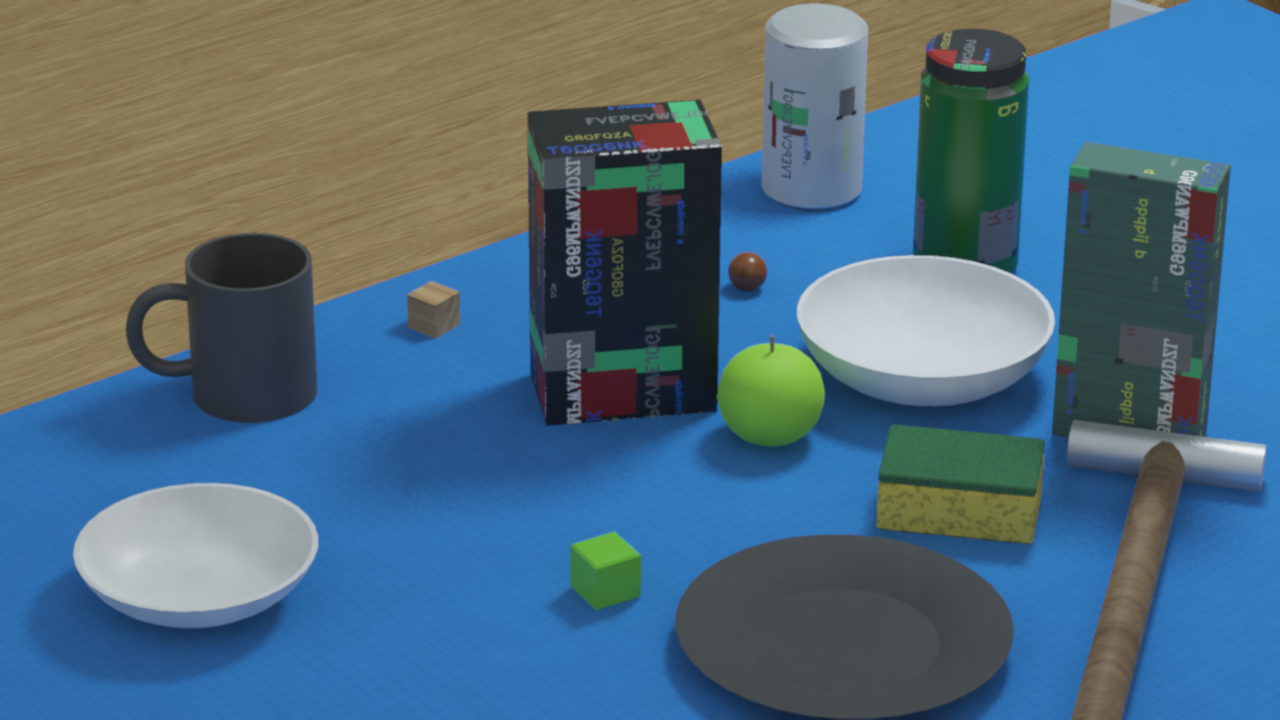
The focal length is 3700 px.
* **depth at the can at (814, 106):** 7.8 feet
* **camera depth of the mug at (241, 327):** 7.0 feet
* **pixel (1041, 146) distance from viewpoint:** 8.2 feet
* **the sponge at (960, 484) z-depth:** 6.7 feet
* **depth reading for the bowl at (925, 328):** 7.4 feet
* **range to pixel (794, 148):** 7.8 feet
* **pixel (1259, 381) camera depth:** 7.3 feet
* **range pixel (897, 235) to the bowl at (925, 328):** 0.5 feet
